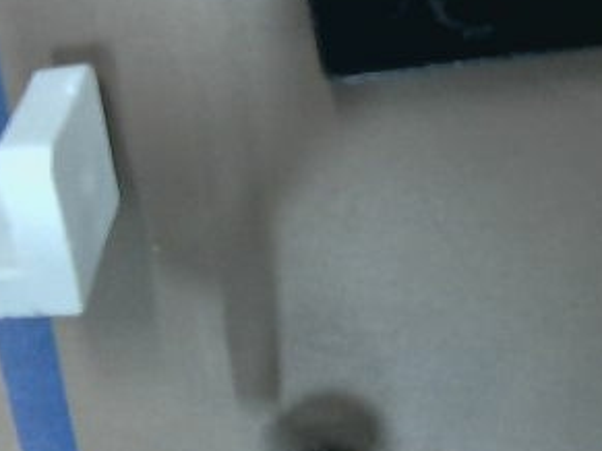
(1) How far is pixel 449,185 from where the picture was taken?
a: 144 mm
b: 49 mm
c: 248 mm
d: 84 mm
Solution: a: 144 mm
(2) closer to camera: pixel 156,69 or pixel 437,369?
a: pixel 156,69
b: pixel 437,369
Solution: a: pixel 156,69
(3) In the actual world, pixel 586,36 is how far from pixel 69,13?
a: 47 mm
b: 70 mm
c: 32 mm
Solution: b: 70 mm
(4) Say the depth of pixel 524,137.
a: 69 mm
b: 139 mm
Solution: b: 139 mm
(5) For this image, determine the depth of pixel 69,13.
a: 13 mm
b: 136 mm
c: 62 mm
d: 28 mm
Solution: b: 136 mm
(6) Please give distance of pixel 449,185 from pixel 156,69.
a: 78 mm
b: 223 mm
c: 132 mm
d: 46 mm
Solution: d: 46 mm
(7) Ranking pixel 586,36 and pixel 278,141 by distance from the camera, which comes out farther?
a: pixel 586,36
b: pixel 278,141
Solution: b: pixel 278,141
